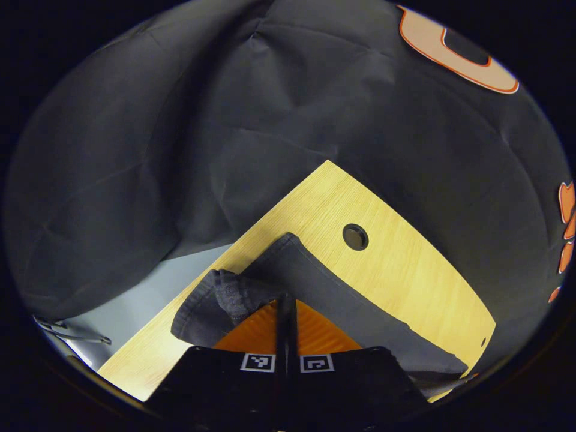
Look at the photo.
Q1. Is it the point at 285,341 or the wooden table located at 401,264 that's farther from the camera?
A1. The wooden table located at 401,264

Q2. distance from camera to the dark grey jeans located at 324,288? Give it in inches. A rough figure will do. Say it as you would aloud.
A2. Nine inches

Q3. What's the camera depth reading for the point at 302,207? Give it in inches. A rough figure will do. Say it as you would aloud.
A3. Twelve inches

Q4. Camera-to-point at 386,245 range? Give it in inches. A rough figure will do. Say it as you would aloud.
A4. Twelve inches

Q5. How far is the point at 261,276 from where the picture was taken? Give it in inches. A rough figure will do. Say it as you would aloud.
A5. Nine inches

Q6. What's the distance from my viewpoint to the point at 251,234? Give it in inches. A rough figure will do. Say it as you would aloud.
A6. Ten inches

